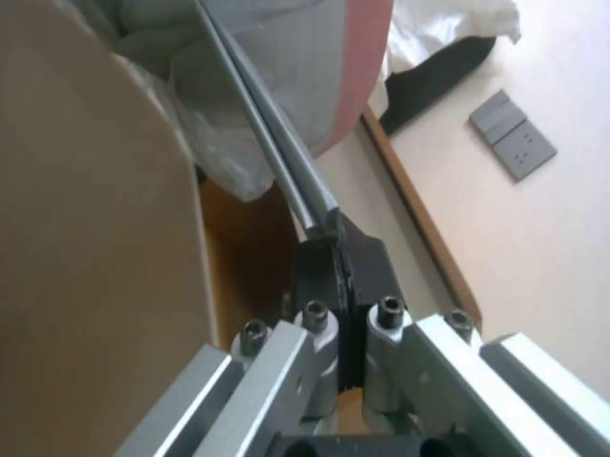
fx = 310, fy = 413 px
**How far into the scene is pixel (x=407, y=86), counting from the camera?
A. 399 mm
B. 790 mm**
B. 790 mm

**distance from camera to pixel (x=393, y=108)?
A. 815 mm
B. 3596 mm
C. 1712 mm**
A. 815 mm

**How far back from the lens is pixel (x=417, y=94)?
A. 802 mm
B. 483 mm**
A. 802 mm

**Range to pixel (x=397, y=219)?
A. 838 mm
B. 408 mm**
B. 408 mm

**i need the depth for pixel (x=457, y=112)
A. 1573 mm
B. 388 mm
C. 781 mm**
C. 781 mm

